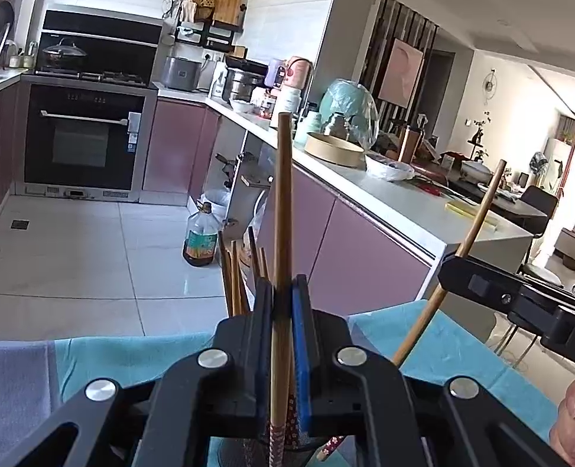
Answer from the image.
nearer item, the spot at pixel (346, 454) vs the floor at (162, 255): spot at pixel (346, 454)
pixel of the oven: (87, 144)
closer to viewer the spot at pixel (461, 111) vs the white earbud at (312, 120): white earbud not visible
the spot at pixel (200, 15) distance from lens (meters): 2.2
